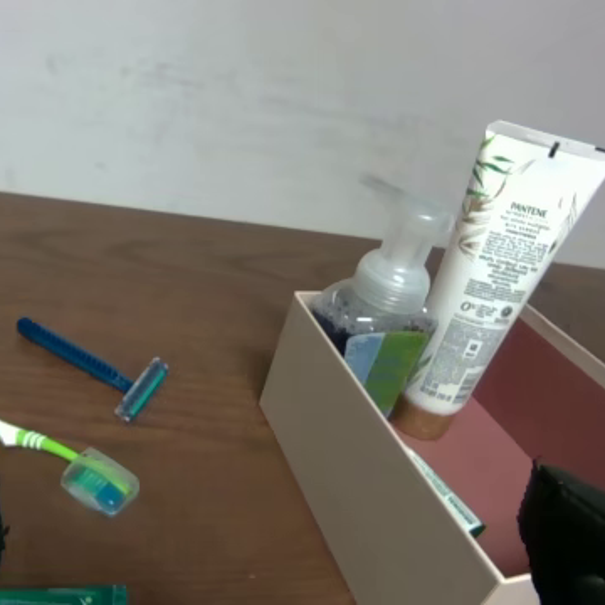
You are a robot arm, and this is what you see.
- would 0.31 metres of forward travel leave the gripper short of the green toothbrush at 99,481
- no
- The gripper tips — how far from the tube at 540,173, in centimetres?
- about 27.7 centimetres
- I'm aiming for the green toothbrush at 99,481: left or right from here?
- left
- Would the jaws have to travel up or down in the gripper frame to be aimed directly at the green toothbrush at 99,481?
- down
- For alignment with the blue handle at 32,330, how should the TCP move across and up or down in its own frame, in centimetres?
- left: 15.3 centimetres, down: 11.1 centimetres
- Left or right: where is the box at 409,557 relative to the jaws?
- right
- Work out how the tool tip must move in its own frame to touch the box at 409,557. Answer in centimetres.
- right: 6.6 centimetres, down: 12.3 centimetres, forward: 8.7 centimetres
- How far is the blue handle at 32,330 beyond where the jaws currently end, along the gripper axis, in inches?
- about 10.3 inches
